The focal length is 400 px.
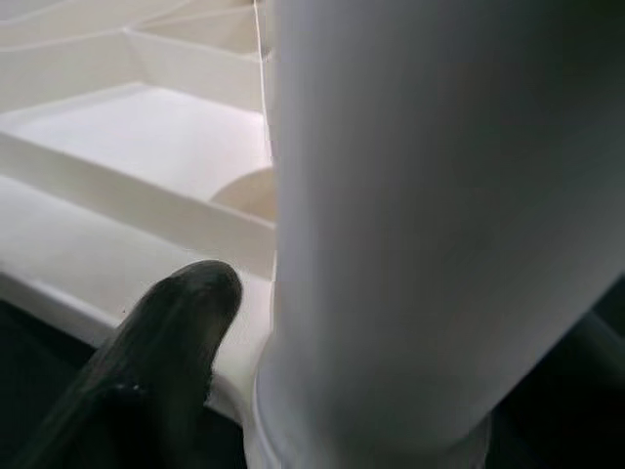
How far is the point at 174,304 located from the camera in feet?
0.229

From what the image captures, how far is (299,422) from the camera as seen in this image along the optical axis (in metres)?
0.073

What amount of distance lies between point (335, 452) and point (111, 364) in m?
0.041

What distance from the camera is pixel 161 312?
6.8cm

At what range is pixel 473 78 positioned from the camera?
39 millimetres

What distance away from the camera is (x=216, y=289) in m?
0.079

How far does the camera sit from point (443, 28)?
0.120 feet

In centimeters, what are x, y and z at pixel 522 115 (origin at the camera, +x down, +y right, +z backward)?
(-1.2, 2.2, -4.1)

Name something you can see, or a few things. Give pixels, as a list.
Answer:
- leg [429,195]

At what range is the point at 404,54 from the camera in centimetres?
3.8

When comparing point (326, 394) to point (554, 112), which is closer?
point (554, 112)

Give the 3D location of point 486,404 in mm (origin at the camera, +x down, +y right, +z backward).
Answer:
(29, 29, -65)

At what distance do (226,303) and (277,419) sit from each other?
25mm

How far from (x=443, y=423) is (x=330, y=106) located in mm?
54

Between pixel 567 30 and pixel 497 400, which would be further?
pixel 497 400

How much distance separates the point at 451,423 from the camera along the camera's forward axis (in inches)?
2.59
